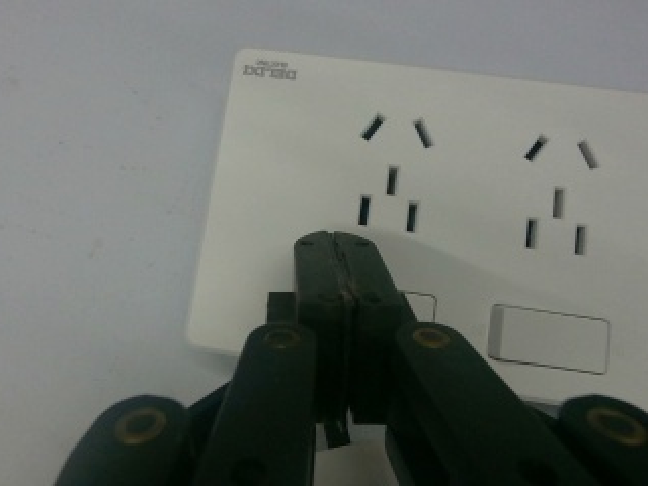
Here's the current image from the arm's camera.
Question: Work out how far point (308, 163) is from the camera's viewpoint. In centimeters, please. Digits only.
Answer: 12.1

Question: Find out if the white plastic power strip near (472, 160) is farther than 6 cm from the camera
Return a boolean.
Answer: True

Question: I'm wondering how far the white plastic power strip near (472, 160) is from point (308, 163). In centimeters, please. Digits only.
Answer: 4.4

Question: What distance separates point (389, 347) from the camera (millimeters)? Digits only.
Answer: 73

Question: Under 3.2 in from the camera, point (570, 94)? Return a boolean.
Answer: False

